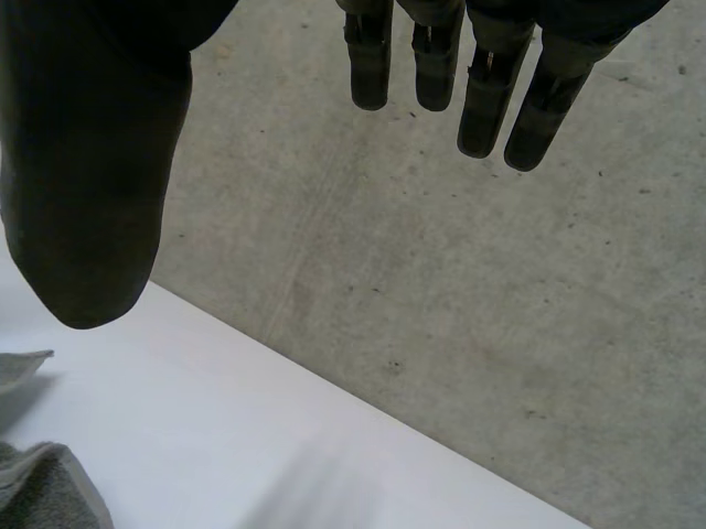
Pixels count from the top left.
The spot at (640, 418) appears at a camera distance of 22.6 inches.
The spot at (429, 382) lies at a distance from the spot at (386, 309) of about 5.0 inches.
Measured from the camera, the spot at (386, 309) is 25.8 inches away.
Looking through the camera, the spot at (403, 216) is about 25.1 inches away.
